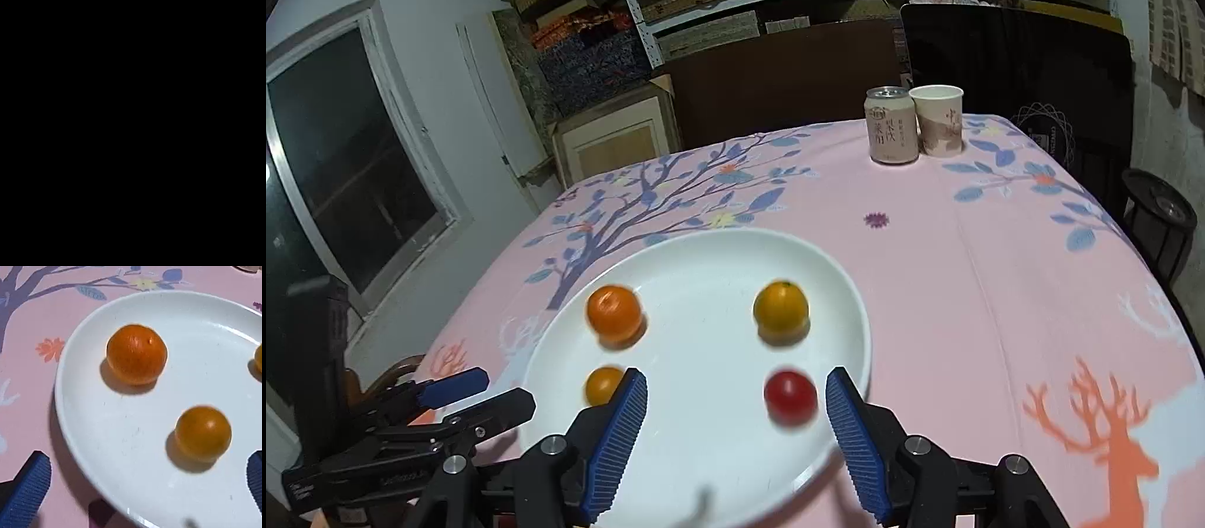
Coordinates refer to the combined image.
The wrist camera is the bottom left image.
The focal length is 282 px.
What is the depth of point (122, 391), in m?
0.223
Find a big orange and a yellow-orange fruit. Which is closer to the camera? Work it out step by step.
Big orange: at (137, 359), depth ≈ 20.4 cm
Yellow-orange fruit: at (203, 434), depth ≈ 17.3 cm
Depths: 17.3 < 20.4
Answer: yellow-orange fruit
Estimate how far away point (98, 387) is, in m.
0.217
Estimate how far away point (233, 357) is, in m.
0.280
